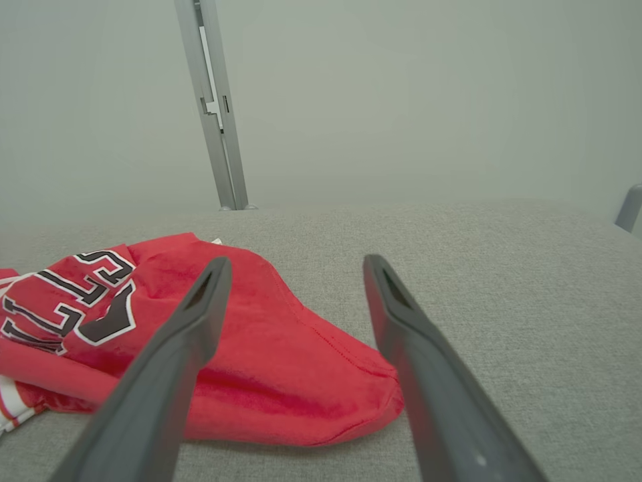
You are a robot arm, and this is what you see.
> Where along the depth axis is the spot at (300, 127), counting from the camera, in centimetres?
73.4cm
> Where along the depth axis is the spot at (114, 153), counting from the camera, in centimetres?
74.8cm
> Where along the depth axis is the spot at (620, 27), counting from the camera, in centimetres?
66.0cm
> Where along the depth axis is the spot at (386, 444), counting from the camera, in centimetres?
19.4cm
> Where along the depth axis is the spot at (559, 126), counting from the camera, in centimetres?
74.8cm
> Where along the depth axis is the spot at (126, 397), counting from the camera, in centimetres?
5.7cm
